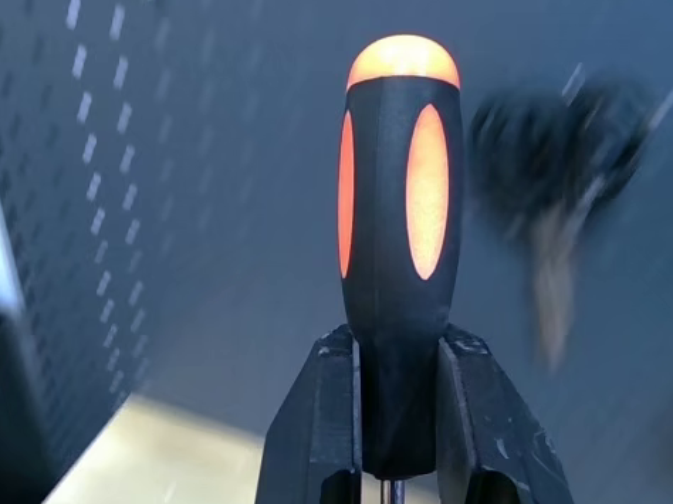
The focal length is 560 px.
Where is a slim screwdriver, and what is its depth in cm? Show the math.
Location: (392, 243)
Edges: (344, 290), (452, 290)
Span in the image = 452 − 344 = 108 px
Actual span ≈ 2.2 cm
Depth = focal length × actual span ÷ span in the image = 560 × 2.2 ÷ 108 = 11.4 cm
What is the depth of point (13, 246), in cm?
37.7
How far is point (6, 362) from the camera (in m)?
0.668
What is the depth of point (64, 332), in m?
0.411
